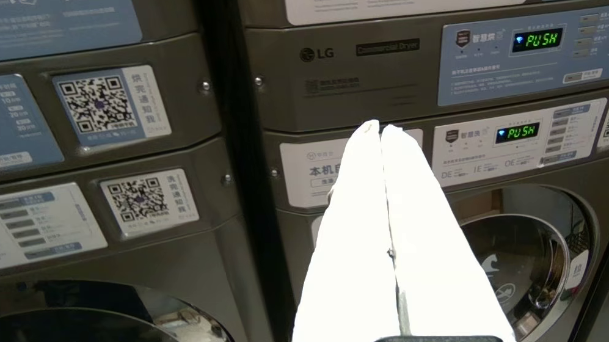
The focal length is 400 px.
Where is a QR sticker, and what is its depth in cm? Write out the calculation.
Position in the image: (94, 96)
Edges: (94, 77), (102, 130)
Span in the image = √((102 − 94)² + (130 − 77)²) = 54 px
True span ≈ 6.1 cm
Distance from the camera = focal length × true span / span in the image = 400 × 6.1 / 54 = 45.2 cm
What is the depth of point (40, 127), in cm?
42.8
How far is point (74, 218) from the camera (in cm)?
49.4
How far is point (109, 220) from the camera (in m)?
0.514
